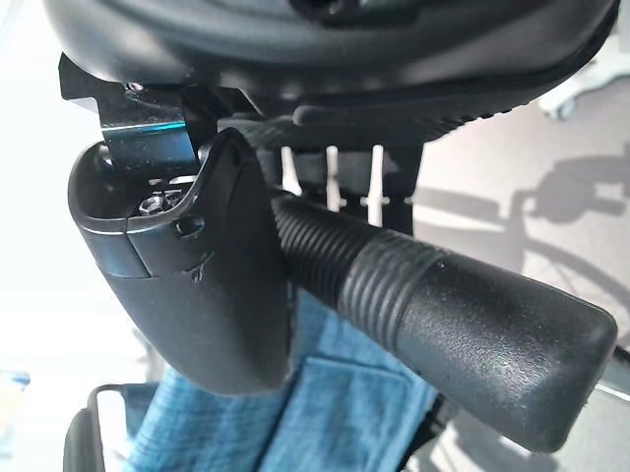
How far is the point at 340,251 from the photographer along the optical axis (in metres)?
0.080

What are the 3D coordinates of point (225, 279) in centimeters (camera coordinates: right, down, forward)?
(-1.8, 0.7, 6.2)

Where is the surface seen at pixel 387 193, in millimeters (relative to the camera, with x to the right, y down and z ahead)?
(30, -22, 124)

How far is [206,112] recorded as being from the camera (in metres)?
0.057

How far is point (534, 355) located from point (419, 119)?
0.053 meters

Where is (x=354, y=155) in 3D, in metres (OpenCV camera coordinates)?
(0.016, -0.035, 0.114)

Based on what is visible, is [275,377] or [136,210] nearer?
[136,210]

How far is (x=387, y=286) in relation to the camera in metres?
0.071

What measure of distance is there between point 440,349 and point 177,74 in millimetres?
73

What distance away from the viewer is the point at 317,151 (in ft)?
0.372

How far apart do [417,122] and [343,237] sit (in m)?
0.033

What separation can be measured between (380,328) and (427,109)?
0.164 ft

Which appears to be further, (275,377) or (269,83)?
(275,377)

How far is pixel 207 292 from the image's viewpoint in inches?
2.37

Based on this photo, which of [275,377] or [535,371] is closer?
[535,371]

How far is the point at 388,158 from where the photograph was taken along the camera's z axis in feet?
0.370

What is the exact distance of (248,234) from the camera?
0.066 m

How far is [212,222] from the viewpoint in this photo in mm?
56

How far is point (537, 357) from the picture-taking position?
2.14 inches

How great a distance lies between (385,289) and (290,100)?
47 mm
